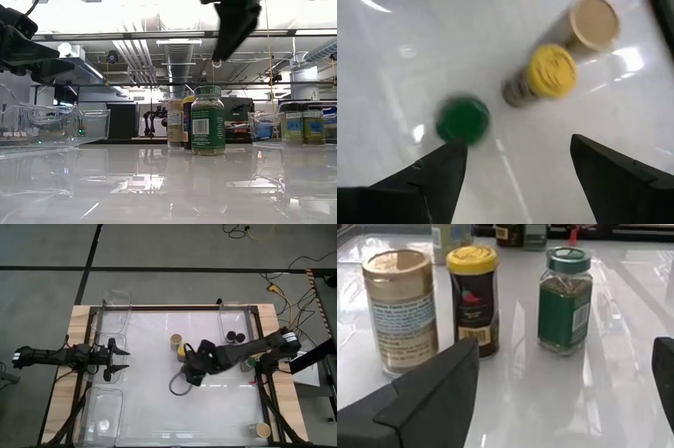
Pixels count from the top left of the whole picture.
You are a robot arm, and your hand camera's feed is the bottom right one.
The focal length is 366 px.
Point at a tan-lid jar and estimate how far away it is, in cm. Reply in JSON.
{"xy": [400, 311], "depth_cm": 31.4}
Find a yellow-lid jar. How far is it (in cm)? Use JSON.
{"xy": [472, 301], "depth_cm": 34.9}
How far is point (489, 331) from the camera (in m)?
0.372
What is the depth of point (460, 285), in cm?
34.1
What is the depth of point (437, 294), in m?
0.508
